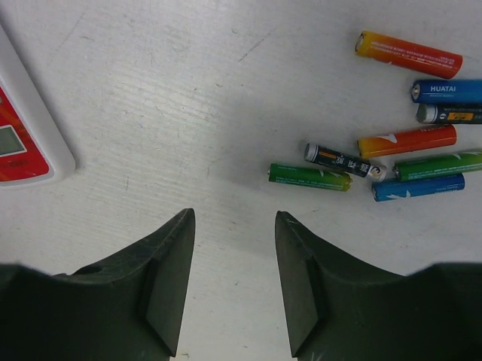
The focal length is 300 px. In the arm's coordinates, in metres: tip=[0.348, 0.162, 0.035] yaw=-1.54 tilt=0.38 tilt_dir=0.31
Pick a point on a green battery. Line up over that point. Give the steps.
Green battery: at (306, 177)
Going straight down, the gripper lands at: (239, 186)
Offset right in the image ≈ 0.036 m
Offset up in the image ≈ 0.013 m
Image right, in the arm's axes = (cos(yaw), sin(yaw)) = (cos(-1.54), sin(-1.54)) = (0.031, -1.000)
Image up, in the arm's axes = (-sin(yaw), cos(yaw)) = (1.000, 0.031)
Move = offset right · image right + offset up · image up = 0.036 · (0.031, -1.000) + 0.013 · (1.000, 0.031) = (0.014, -0.036) m
Target = tip + move = (0.348, 0.162) + (0.014, -0.036) = (0.362, 0.126) m
Length of the move = √(0.014² + (-0.036)²) = 0.039 m
Lined up already (within 0.02 m)? 0.039 ≥ 0.02, so no
